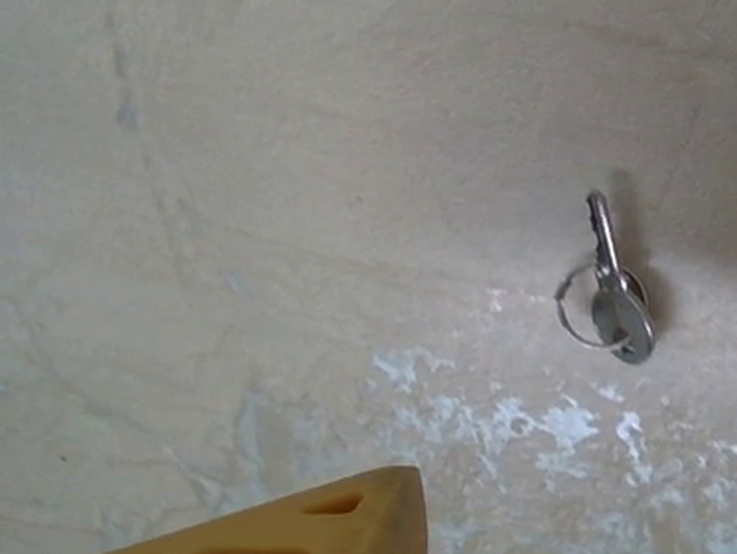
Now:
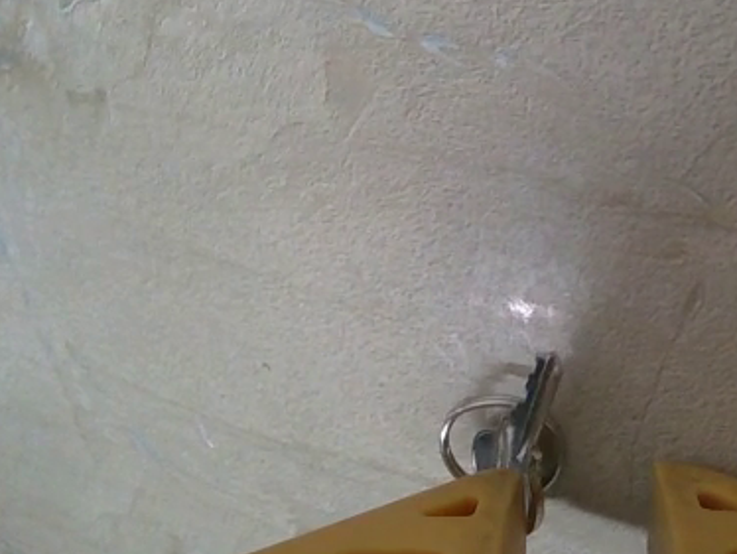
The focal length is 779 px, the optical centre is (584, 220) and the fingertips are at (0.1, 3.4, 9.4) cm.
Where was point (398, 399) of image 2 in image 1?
[469, 215]
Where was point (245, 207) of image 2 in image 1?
[357, 68]
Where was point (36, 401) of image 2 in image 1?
[140, 255]
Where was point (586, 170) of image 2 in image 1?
[627, 21]
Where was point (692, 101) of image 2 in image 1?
out of view
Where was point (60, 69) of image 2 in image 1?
out of view
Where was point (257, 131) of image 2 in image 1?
[375, 5]
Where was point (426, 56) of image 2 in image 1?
out of view
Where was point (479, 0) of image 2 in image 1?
out of view
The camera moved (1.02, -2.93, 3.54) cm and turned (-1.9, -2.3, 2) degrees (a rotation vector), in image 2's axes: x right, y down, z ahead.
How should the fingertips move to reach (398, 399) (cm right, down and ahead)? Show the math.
Match in image 1: (469, 215)
Lens distortion: small
With the camera's turn undone = (469, 215) rotated by (1.9, 2.3, -2) degrees = (500, 193)
Parallax in y = 193 - 399 = -206 px
Pixels from centre = 193 - 220 = -27 px
Depth = (focal length × move down - pixels from centre × move ahead) / parallax = (779 × (-2.93) - (-27) × 3.54) / (-206) = (-2282.47 - (-95.58)) / (-206) = -2186.89 / (-206) = 10.6 cm
Right of the camera = (x - centre x) × depth / focal length = (398 - 584) × 10.6 / 779 = -2.5 cm
Down from the camera = (y - centre y) × depth / focal length = (399 - 220) × 10.6 / 779 = 2.4 cm
Offset = (right, down, depth) - fingertips = (-2.5, 2.4, 10.6) - (0.1, 3.4, 9.4) = (-2.6, -1.0, 1.2) cm
Would the fingertips close on that exact spot? maybe
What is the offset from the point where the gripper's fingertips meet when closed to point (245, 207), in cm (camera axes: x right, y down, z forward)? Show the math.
Match in image 1: (357, 68)
Lens distortion: small
With the camera's turn undone = (357, 68) rotated by (1.9, 2.3, -2) degrees = (384, 50)
Parallax in y = 50 - 207 = -157 px
Pixels from centre = 50 - 220 = -170 px
Depth = (focal length × move down - pixels from centre × move ahead) / parallax = (779 × (-2.93) - (-170) × 3.54) / (-157) = (-2282.47 - (-601.8)) / (-157) = -1680.67 / (-157) = 10.7 cm
Right of the camera = (x - centre x) × depth / focal length = (245 - 584) × 10.7 / 779 = -4.7 cm
Down from the camera = (y - centre y) × depth / focal length = (207 - 220) × 10.7 / 779 = -0.2 cm
Offset = (right, down, depth) - fingertips = (-4.7, -0.2, 10.7) - (0.1, 3.4, 9.4) = (-4.8, -3.6, 1.3) cm
Would the fingertips close on that exact spot? no
